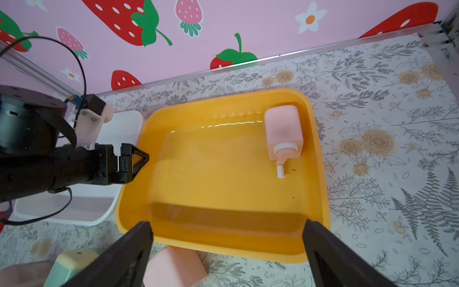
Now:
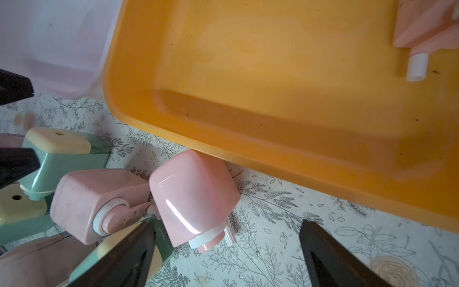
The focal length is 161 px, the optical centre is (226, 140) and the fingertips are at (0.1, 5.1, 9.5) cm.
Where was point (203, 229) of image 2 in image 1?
out of view
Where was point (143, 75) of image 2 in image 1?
[140, 197]
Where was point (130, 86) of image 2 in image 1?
[132, 207]
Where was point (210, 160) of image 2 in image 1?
[180, 250]
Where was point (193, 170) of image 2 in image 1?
[168, 258]
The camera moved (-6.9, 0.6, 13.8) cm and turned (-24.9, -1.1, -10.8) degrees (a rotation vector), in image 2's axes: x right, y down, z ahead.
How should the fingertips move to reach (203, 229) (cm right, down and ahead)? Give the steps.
Same point in image 1: out of view, so can't triangulate
Estimated depth ≈ 12.6 cm
Right of the camera ≈ -1.8 cm
Down from the camera ≈ 6.5 cm
From the fingertips = (right, down, depth) − fingertips = (-1.8, 6.5, 12.6) − (0.1, 5.1, 9.5) = (-1.9, 1.4, 3.1) cm
Would closing now pinch that exact spot? no
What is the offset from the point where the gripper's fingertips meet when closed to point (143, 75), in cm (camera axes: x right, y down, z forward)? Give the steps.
Same point in image 1: (140, 197)
Lens distortion: small, but non-square pixels can throw off triangulation
Estimated depth ≈ 22.1 cm
Right of the camera ≈ -11.5 cm
Down from the camera ≈ -8.3 cm
From the fingertips = (right, down, depth) − fingertips = (-11.5, -8.3, 22.1) − (0.1, 5.1, 9.5) = (-11.6, -13.4, 12.6) cm
Would closing now pinch that exact spot? no
